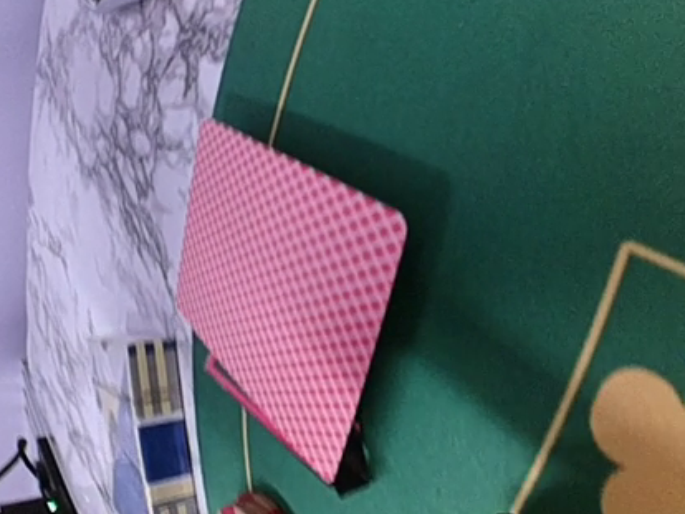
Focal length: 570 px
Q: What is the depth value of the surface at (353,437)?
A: ~5.0 inches
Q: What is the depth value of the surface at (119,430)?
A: ~8.6 inches
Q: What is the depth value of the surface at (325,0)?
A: ~5.1 inches
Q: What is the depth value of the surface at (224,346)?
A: ~6.1 inches
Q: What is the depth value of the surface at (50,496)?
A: ~18.4 inches
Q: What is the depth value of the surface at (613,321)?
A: ~3.2 inches
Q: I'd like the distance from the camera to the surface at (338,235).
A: ~4.5 inches
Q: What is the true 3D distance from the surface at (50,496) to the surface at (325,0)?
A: ~20.7 inches
